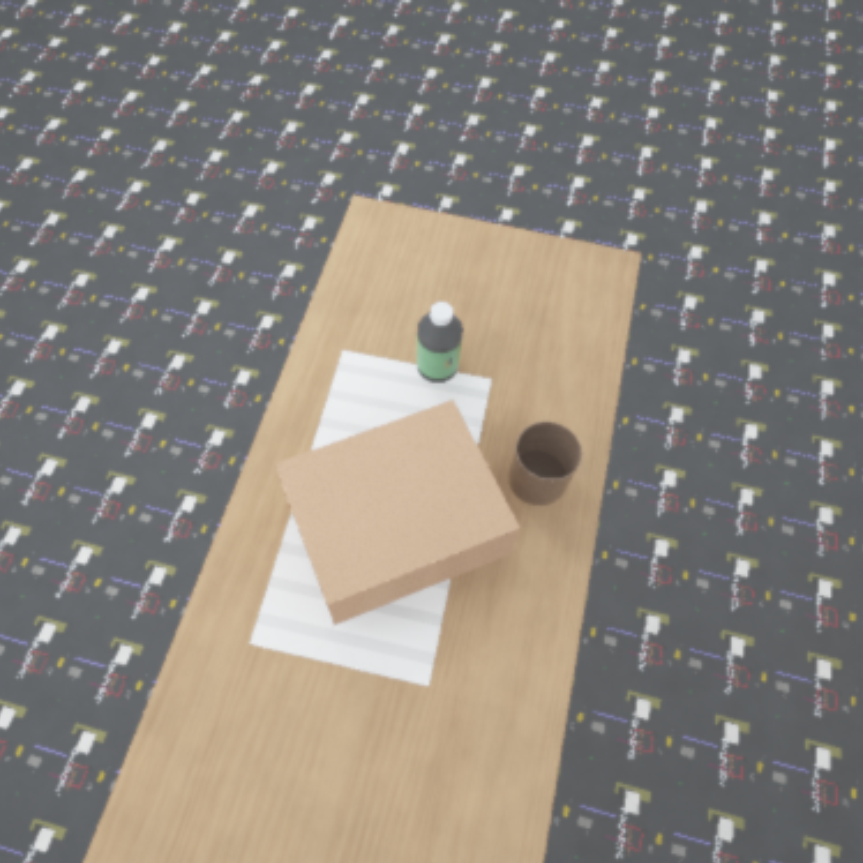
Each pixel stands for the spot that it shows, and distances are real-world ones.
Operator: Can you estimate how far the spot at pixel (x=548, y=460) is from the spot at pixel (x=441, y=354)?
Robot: 219 mm
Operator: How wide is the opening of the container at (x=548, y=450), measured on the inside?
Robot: 85 mm
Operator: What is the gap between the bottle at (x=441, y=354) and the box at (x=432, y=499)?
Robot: 89 mm
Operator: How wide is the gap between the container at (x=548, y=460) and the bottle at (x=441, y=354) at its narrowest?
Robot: 162 mm
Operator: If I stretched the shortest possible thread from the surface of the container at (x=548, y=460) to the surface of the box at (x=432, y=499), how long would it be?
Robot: 45 mm
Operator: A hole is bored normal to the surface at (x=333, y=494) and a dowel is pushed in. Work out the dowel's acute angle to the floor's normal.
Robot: 0 deg
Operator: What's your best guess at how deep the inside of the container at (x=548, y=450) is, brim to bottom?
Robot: 86 mm
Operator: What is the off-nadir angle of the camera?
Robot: 28 deg
